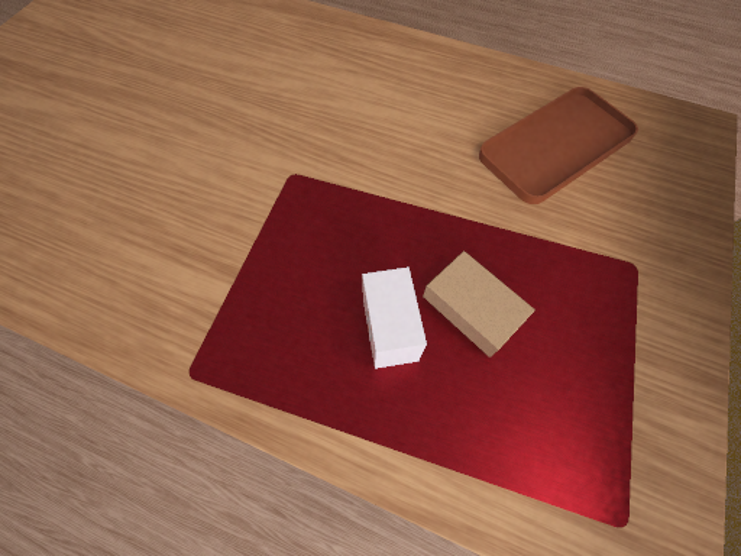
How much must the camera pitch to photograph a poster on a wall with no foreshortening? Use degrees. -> 65 degrees
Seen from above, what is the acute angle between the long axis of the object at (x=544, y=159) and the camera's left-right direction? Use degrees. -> 36 degrees
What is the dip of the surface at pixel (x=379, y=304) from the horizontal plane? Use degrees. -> 0 degrees
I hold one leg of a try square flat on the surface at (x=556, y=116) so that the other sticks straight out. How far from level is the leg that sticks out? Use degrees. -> 89 degrees
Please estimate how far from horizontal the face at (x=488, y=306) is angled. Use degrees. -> 0 degrees
